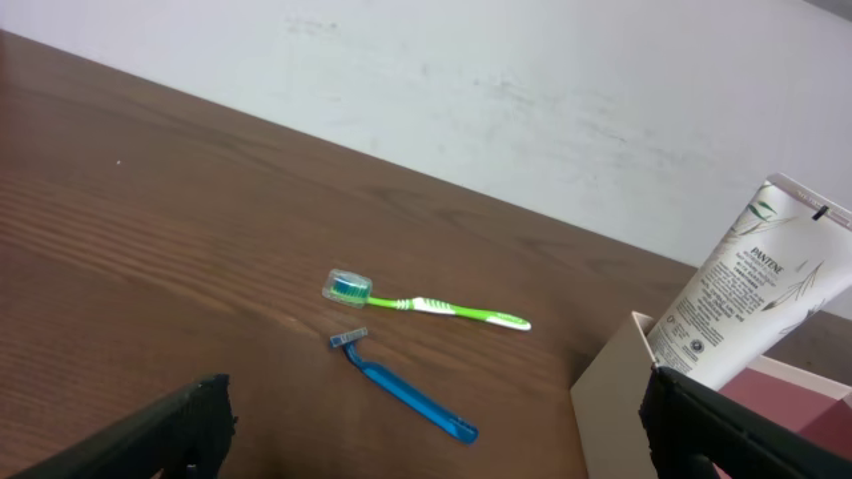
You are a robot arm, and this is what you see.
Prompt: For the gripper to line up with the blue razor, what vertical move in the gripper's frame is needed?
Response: down by 6.2 in

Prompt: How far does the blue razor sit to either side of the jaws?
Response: right by 0.6 in

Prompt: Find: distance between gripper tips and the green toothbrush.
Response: 10.0 in

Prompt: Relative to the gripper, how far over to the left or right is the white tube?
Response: right by 7.3 in

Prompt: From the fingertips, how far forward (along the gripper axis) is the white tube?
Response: 5.1 in

